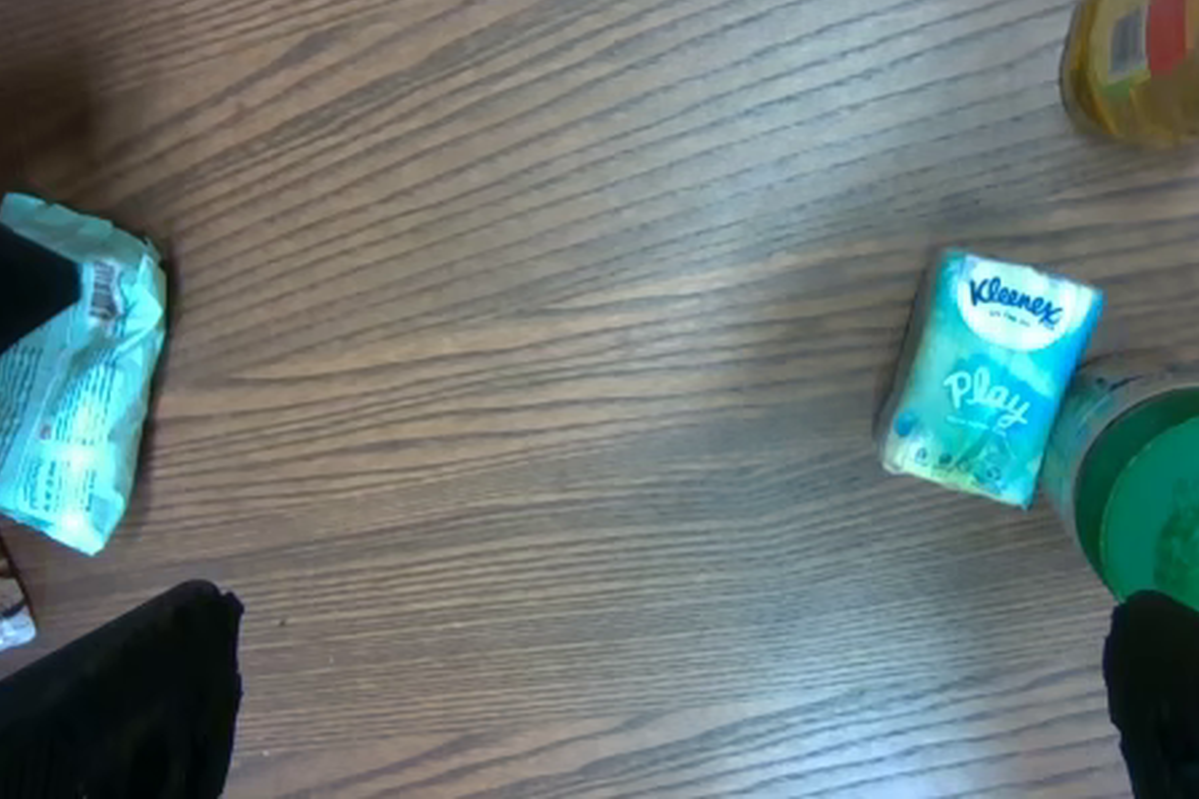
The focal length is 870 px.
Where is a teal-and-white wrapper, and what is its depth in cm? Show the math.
Pixel: (52, 406)
Opposite edges: (26, 520), (96, 220)
Apparent span = √((96 − 26)² + (520 − 220)²) = 308 px
True span ≈ 12.1 cm
Depth = focal length × true span / apparent span = 870 × 12.1 / 308 = 34.2 cm
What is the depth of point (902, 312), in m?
0.300
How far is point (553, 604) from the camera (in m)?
0.337
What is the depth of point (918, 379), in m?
0.274
